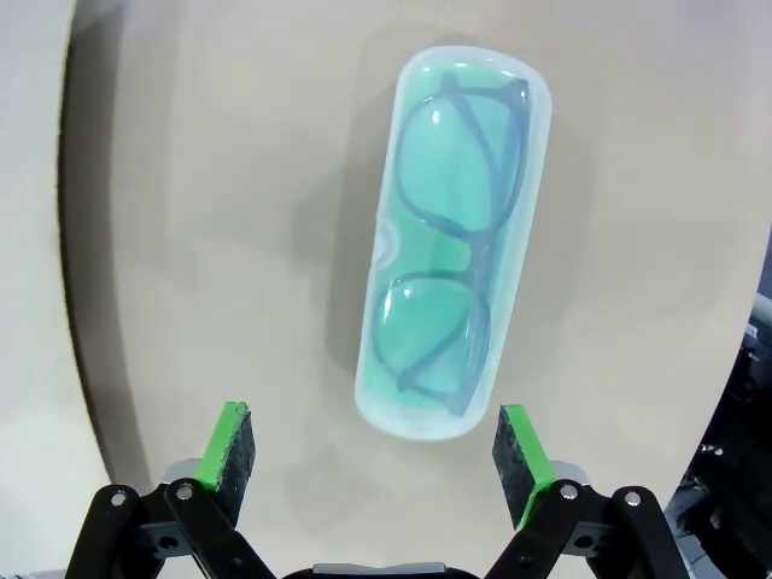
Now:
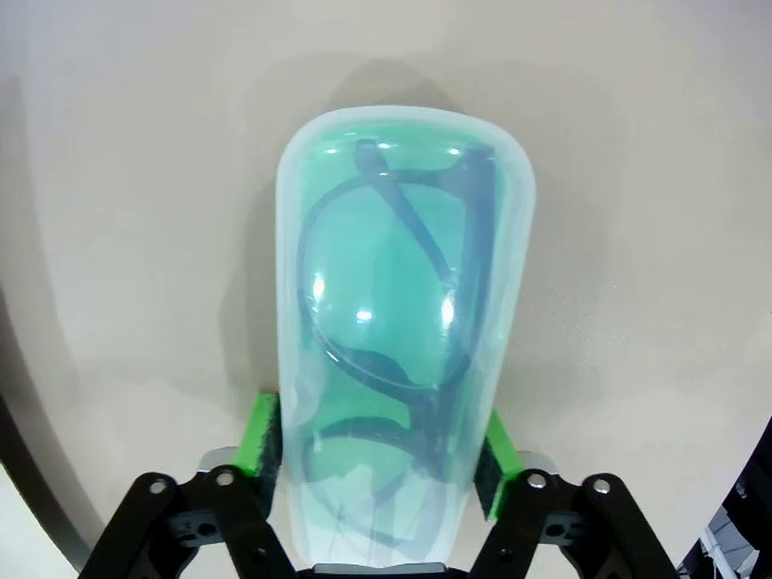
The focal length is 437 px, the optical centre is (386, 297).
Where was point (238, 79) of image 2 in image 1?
[360, 26]
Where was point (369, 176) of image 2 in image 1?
[449, 92]
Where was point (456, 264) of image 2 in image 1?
[500, 155]
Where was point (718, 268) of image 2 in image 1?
[681, 206]
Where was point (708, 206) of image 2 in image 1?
[671, 157]
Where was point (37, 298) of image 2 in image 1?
[145, 172]
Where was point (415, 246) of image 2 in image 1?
[475, 139]
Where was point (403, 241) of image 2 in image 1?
[467, 135]
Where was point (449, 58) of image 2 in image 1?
[498, 35]
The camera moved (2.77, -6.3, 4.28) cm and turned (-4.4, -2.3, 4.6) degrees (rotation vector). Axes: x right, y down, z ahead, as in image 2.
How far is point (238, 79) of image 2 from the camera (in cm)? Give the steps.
In image 1: (360, 26)
Lens distortion: too large to triangulate
Depth ~ 10.8 cm
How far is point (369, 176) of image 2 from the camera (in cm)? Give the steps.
In image 1: (449, 92)
Lens distortion: too large to triangulate
Depth ~ 10.5 cm
